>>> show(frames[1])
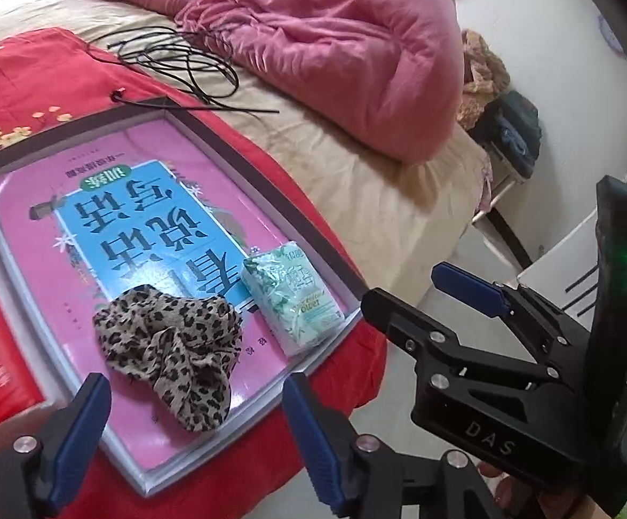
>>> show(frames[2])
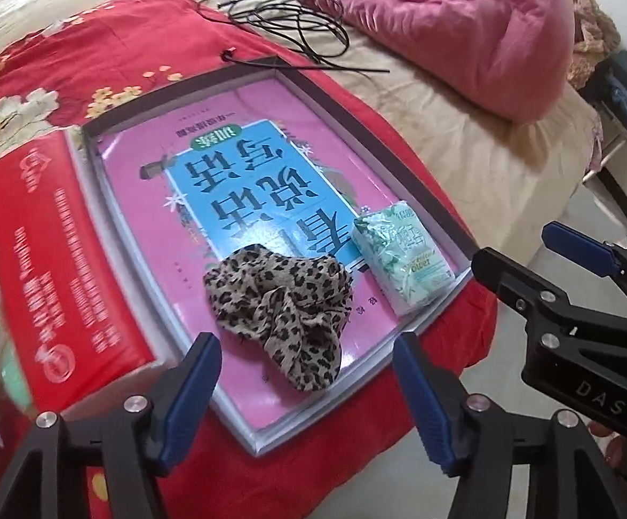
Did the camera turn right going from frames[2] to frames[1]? yes
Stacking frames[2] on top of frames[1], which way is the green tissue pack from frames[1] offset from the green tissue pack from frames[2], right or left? left
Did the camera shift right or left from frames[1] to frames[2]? left
